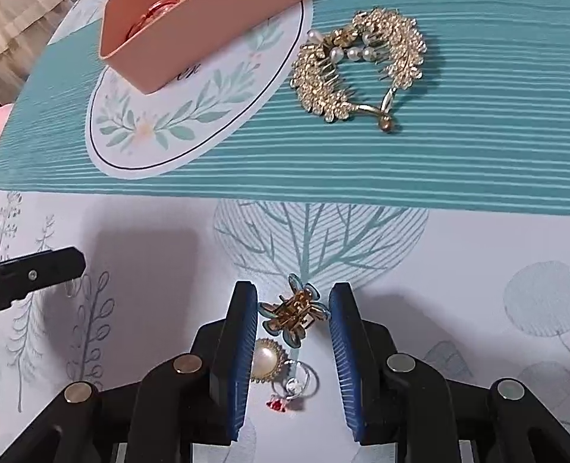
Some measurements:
Which would the camera see as farther away: the point at [231, 89] or the point at [283, 264]?
The point at [231, 89].

Camera distance of the point at [142, 417]? No need to be exact. Don't use digits.
Six centimetres.

Depth reading at the point at [367, 223]? No need to be exact. Don't use digits.
Fifteen centimetres.

nearer the camera? the point at [525, 94] or the point at [260, 100]
The point at [525, 94].

So how far is the point at [525, 94] from the point at [260, 100]? No need to be exact. Don't use digits.
Fourteen centimetres.

Any idea how far the point at [231, 89] is from the point at [367, 223]? No need to be exact. Don't use digits.
Twelve centimetres.

Let me know the depth of the point at [473, 290]. No need to be exact. Don't use digits.
Twelve centimetres.

